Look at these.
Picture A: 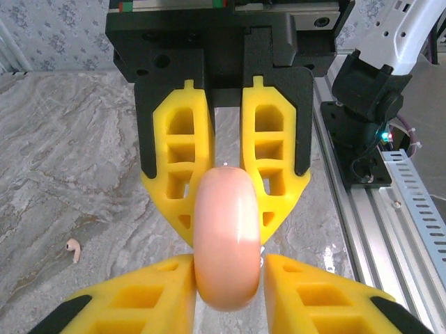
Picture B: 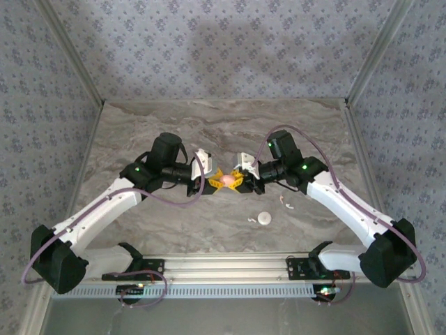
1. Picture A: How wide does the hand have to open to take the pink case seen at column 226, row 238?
1.8 centimeters
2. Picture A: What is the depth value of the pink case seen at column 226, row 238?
7.0 centimeters
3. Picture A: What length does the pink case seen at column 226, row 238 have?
4.1 centimeters
